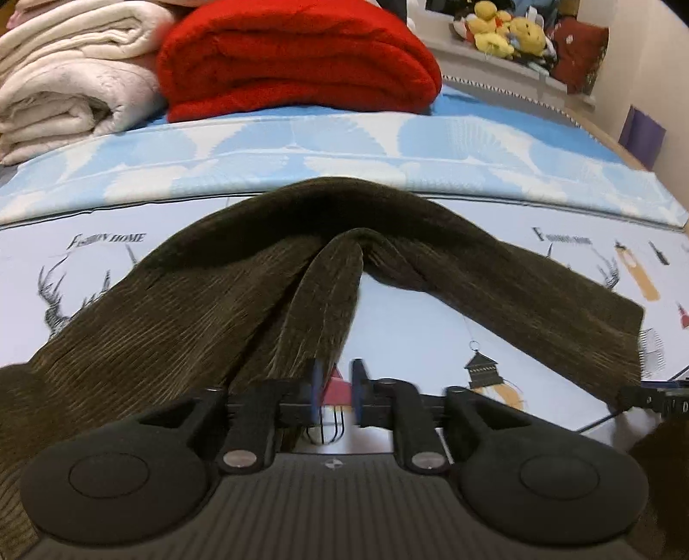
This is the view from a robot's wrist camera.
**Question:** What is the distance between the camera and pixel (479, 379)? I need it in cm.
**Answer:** 19.0 cm

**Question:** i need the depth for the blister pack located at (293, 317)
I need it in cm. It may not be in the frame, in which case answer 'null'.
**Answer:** null

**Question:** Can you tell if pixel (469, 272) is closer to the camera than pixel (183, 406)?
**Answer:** No

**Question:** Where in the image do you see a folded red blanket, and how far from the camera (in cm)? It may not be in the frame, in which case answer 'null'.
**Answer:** (301, 60), 47.1 cm

